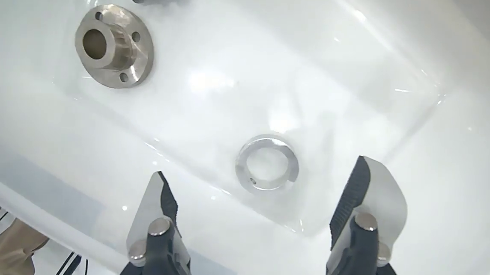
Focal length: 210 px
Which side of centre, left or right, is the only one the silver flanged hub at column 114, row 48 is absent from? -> right
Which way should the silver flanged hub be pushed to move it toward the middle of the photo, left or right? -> right
